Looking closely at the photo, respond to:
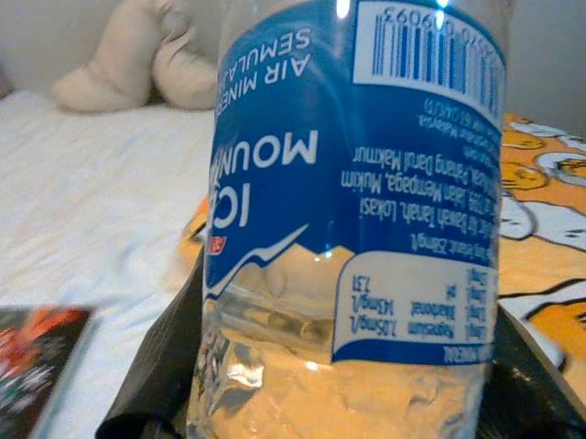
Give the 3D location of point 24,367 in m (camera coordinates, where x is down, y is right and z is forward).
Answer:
(0.112, -0.204, 0.289)

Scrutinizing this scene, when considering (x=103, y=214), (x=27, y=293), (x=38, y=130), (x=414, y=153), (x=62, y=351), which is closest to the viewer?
(x=414, y=153)

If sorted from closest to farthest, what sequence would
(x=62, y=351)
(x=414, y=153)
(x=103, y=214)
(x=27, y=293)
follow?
(x=414, y=153) → (x=62, y=351) → (x=27, y=293) → (x=103, y=214)

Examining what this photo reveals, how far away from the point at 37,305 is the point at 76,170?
1.278 ft

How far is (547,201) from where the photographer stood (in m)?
0.58

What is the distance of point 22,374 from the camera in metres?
0.28

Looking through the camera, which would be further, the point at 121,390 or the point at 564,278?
the point at 564,278

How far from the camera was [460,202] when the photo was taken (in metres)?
0.06

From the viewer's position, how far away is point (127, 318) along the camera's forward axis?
1.126 feet

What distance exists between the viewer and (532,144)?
0.84 metres

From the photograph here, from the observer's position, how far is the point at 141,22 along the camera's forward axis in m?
1.01

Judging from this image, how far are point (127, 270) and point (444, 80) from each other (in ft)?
1.35

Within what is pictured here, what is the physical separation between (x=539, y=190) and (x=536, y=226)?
0.480ft

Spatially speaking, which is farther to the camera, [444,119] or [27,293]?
[27,293]

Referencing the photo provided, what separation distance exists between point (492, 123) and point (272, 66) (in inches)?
1.62

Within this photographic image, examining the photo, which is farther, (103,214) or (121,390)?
(103,214)

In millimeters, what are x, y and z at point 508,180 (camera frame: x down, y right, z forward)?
(-67, 373, 648)

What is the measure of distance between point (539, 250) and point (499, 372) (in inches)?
18.25

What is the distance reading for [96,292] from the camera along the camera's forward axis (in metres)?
0.38

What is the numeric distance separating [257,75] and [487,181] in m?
0.04

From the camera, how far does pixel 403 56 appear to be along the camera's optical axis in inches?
2.39

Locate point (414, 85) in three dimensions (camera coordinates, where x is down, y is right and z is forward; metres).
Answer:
(-0.022, 0.020, 0.061)

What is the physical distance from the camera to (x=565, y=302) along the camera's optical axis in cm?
36.3
